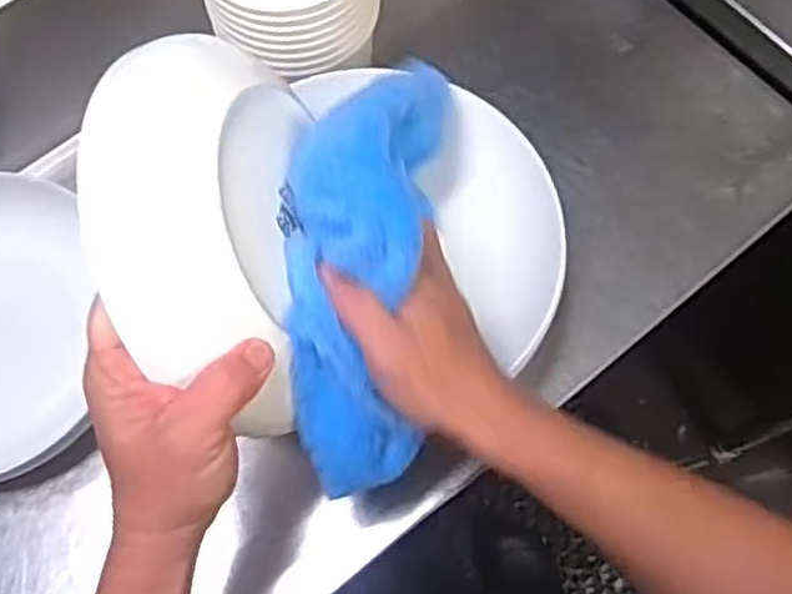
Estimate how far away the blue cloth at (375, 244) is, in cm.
47.4
